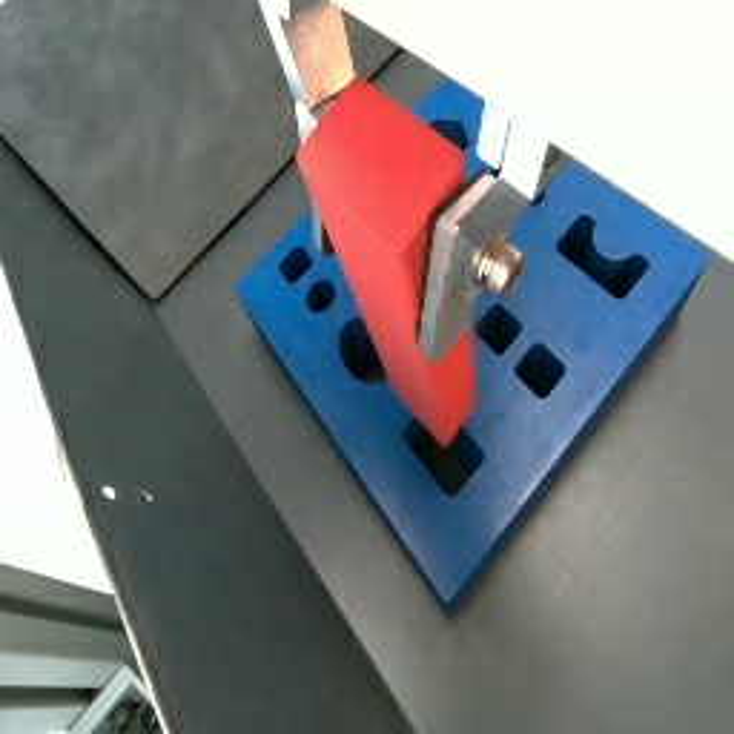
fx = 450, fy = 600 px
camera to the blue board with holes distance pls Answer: 0.301 meters.
